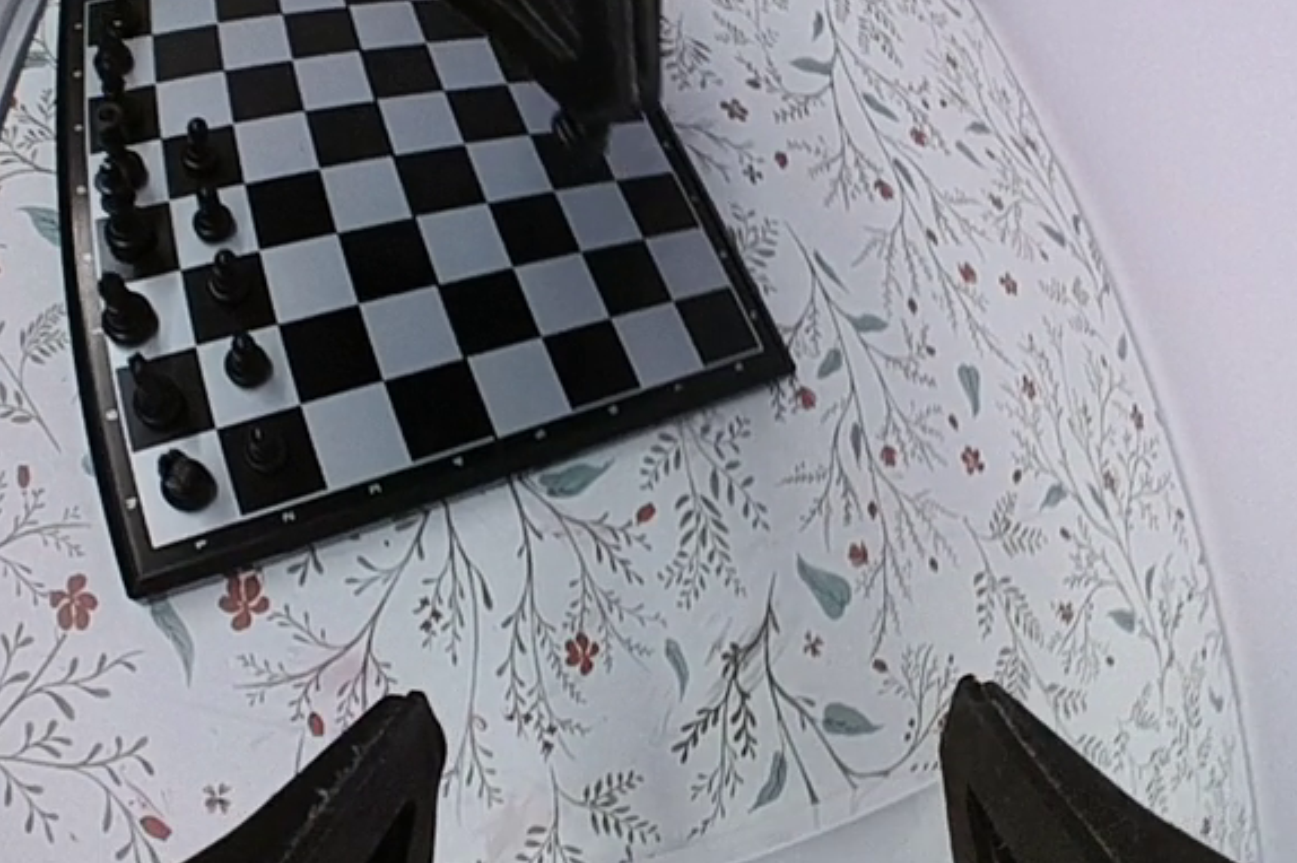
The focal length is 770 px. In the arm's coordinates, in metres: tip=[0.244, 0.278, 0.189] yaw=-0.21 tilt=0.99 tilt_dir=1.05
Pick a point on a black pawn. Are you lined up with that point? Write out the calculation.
Black pawn: pixel (129, 321)
Going straight down, the gripper lands at: (466, 712)
Gap right in the image ≈ -0.136 m
Gap up in the image ≈ 0.111 m
Image right, in the arm's axes = (cos(yaw), sin(yaw)) = (cos(-0.21), sin(-0.21)) = (0.978, -0.208)
Image up, in the arm's axes = (-sin(yaw), cos(yaw)) = (0.208, 0.978)
Move = gap right × image right + gap up × image up = -0.136 × (0.978, -0.208) + 0.111 × (0.208, 0.978) = (-0.110, 0.137) m
Target = tip + move = (0.244, 0.278) + (-0.110, 0.137) = (0.134, 0.415) m
Distance to move = √((-0.110)² + 0.137²) = 0.176 m
Lined up (within 0.02 m)? 0.176 ≥ 0.02, so no
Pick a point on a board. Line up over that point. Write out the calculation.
Board: pixel (482, 301)
Going straight down, the gripper lands at: (466, 712)
Gap right in the image ≈ -0.009 m (measured in the arm's xy plane; from this camera angle, the point appears right of the landing spot)
Gap up in the image ≈ 0.151 m
Image right, in the arm's axes = (cos(yaw), sin(yaw)) = (cos(-0.21), sin(-0.21)) = (0.978, -0.208)
Image up, in the arm's axes = (-sin(yaw), cos(yaw)) = (0.208, 0.978)
Move = gap right × image right + gap up × image up = -0.009 × (0.978, -0.208) + 0.151 × (0.208, 0.978) = (0.023, 0.150) m
Target = tip + move = (0.244, 0.278) + (0.023, 0.150) = (0.267, 0.428) m
Distance to move = √(0.023² + 0.150²) = 0.152 m
Lined up already (within 0.02 m)? 0.152 ≥ 0.02, so no
